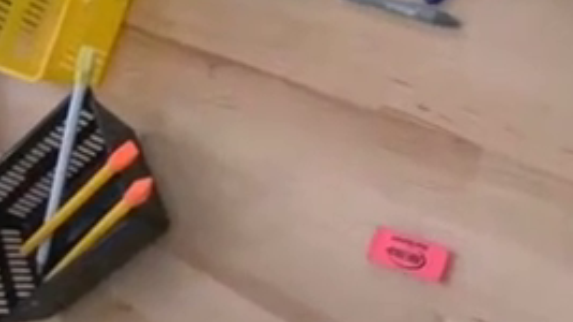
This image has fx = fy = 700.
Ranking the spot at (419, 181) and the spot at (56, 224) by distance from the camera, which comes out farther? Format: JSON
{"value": "spot at (56, 224)"}
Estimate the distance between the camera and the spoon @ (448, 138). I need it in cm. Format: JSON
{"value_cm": null}
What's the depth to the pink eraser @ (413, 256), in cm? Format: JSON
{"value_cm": 38}
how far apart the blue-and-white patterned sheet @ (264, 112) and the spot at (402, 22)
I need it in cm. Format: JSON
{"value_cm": null}
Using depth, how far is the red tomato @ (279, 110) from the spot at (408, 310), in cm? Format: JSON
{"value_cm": null}
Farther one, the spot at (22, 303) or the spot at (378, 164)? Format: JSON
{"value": "spot at (22, 303)"}
